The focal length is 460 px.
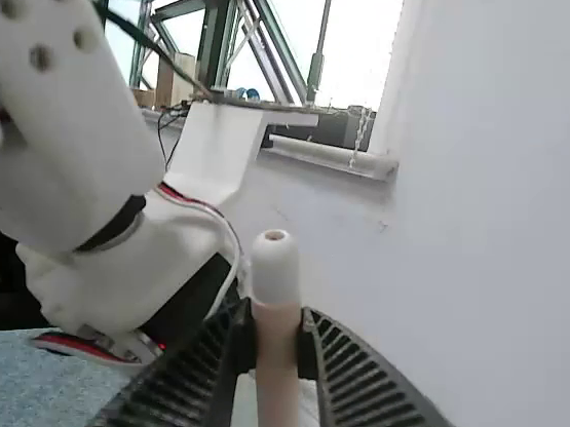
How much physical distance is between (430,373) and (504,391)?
0.085 meters

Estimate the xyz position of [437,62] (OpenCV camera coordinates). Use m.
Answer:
(0.181, -0.180, 0.547)

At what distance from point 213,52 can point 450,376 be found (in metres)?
1.008

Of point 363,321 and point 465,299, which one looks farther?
point 363,321

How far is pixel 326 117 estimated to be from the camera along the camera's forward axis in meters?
0.696

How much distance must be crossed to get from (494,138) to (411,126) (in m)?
0.112

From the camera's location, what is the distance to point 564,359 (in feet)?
1.332

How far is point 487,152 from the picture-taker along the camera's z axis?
1.592ft

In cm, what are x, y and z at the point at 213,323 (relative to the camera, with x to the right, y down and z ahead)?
(-1.7, 2.7, 11.3)

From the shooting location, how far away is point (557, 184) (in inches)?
16.77

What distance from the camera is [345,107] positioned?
80.3 centimetres

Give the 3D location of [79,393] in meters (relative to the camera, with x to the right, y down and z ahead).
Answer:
(-0.185, 0.163, 0.427)

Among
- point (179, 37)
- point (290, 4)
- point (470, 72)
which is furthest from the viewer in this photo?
point (179, 37)

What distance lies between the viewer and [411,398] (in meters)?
0.087

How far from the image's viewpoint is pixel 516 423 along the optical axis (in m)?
0.434

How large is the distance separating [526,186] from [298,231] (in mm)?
352

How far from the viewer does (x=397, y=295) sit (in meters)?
0.559

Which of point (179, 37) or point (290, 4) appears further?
point (179, 37)

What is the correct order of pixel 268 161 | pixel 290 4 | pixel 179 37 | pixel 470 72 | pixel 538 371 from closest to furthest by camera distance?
pixel 538 371 < pixel 470 72 < pixel 268 161 < pixel 290 4 < pixel 179 37

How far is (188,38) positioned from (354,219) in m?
1.056

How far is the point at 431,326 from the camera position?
20.37 inches

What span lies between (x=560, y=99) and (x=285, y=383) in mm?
430

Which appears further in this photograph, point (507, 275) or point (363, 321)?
point (363, 321)
